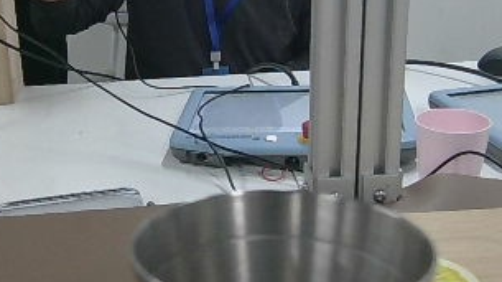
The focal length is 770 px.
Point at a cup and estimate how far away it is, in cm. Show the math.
Position in the image: (448, 132)
Opposite edges: (417, 143), (486, 143)
Apparent size = 486 - 417 = 69 px
Real size ≈ 6.7 cm
Distance from the camera = focal length · real size / apparent size = 770 · 6.7 / 69 = 74.8 cm
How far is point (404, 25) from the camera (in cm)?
51.8
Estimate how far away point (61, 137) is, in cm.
101.9
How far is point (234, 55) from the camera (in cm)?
135.9
